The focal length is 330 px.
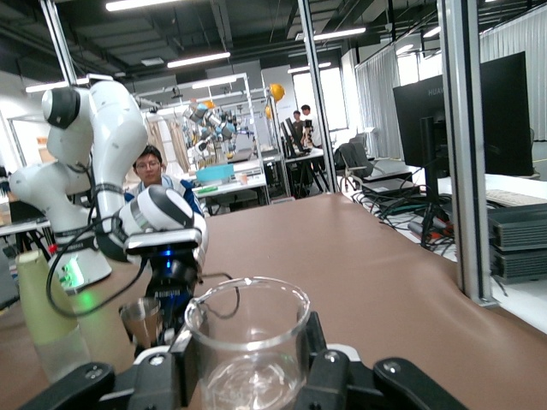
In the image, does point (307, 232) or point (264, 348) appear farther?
point (307, 232)

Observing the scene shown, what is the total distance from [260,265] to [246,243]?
0.233 m

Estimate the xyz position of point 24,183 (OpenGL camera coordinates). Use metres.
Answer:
(-0.688, 0.059, -0.911)

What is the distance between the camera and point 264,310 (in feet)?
0.539

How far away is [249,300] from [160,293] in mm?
317

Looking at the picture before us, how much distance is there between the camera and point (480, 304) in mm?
570

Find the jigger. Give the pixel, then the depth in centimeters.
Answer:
(143,322), 41.2 centimeters

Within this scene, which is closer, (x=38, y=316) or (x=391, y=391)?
(x=391, y=391)

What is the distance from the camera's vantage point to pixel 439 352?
484 millimetres

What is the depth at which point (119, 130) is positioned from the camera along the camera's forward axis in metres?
0.691

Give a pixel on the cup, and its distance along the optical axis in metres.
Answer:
(248, 346), 0.123 metres

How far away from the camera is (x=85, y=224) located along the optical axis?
1.025m

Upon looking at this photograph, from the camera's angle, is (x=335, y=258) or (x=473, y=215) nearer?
(x=473, y=215)

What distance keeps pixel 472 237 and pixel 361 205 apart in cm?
82.3

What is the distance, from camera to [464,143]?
0.526 metres

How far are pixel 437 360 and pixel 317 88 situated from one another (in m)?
1.394

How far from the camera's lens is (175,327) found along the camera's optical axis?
430 mm

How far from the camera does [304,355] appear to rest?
0.136 metres

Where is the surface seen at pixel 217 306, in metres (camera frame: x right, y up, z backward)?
(-0.027, -0.048, -0.157)
